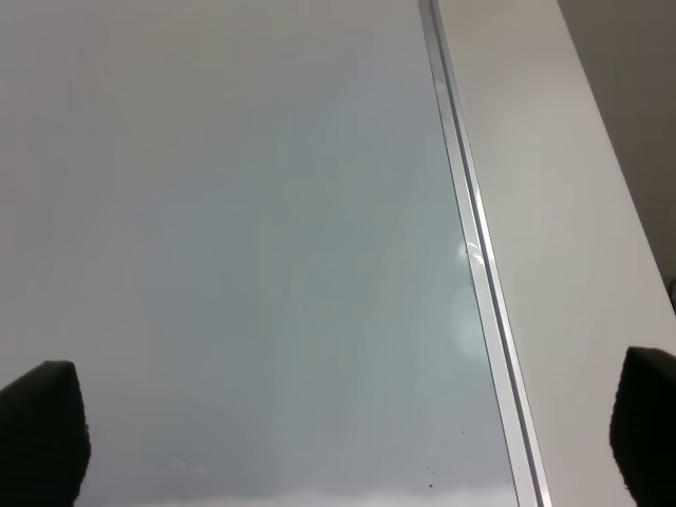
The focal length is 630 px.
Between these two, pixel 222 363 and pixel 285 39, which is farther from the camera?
pixel 285 39

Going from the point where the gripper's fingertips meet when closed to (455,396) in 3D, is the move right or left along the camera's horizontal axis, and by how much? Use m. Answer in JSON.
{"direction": "right", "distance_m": 0.065}

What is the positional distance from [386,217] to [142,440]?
215 mm

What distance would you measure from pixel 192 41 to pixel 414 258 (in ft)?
0.946

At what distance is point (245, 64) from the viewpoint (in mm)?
541

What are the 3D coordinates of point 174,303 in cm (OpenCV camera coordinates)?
(-10.2, 2.9, 40.3)

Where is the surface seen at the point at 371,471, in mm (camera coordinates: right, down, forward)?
(19, 116, 346)

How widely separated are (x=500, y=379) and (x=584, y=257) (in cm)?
11.6

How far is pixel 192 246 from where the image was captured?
1.407 ft

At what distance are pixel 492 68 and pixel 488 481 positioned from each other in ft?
1.153

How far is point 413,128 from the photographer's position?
502mm

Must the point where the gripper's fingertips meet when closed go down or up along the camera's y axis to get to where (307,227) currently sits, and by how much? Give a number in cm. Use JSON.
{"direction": "up", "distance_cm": 5.1}

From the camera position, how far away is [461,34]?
575 mm

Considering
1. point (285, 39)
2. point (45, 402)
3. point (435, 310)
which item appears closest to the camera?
point (45, 402)

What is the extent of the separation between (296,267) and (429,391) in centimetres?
11.8

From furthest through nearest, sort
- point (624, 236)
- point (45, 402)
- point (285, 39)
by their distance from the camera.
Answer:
1. point (285, 39)
2. point (624, 236)
3. point (45, 402)

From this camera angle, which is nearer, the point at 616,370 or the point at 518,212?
the point at 616,370

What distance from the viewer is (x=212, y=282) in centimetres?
41.3

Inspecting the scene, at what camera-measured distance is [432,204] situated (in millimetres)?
457

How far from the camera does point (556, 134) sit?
1.651 ft

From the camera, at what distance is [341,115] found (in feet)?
1.664

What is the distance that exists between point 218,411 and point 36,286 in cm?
14.8

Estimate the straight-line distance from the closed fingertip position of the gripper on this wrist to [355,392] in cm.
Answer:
25.7

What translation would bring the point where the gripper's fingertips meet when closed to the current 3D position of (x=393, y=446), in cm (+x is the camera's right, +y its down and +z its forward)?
(2.7, 7.4, 23.4)

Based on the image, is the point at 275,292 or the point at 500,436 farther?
the point at 275,292

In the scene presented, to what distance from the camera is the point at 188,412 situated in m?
0.362

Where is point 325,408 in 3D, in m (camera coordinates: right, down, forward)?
(-0.006, 0.087, 0.366)
